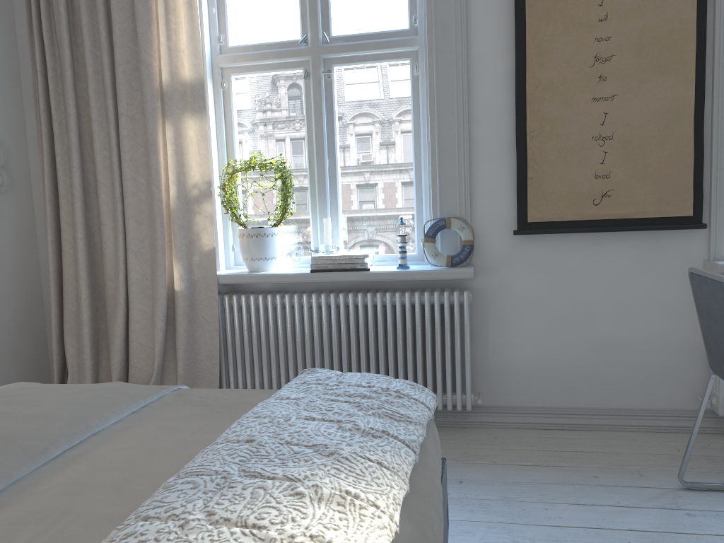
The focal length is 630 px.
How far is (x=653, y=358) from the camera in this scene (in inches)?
109

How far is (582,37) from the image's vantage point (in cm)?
264

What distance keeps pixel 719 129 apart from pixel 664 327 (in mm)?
856

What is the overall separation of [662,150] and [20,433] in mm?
2534

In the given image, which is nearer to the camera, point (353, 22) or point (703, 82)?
point (703, 82)

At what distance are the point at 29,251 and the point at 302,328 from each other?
4.97 feet

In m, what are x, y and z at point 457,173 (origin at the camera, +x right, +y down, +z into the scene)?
(0.43, -0.49, 2.82)

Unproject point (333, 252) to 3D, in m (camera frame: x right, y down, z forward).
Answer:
(-0.13, -0.14, 2.92)

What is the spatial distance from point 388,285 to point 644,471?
132 cm

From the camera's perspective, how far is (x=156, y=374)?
2878mm

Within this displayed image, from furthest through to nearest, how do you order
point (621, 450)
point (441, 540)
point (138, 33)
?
1. point (138, 33)
2. point (621, 450)
3. point (441, 540)

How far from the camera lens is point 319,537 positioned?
83cm

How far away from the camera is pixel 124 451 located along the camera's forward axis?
1.27m

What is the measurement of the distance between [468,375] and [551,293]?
0.53 metres

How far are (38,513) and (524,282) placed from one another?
2.25 m

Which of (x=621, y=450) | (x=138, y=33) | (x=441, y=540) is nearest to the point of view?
(x=441, y=540)

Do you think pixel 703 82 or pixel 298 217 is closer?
pixel 703 82

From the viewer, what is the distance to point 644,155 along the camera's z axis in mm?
2649

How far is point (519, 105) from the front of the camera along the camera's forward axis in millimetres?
2720

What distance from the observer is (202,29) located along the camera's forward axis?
2992mm

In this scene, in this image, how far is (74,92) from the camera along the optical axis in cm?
287

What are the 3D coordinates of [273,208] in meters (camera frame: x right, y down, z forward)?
(-0.44, -0.38, 3.16)
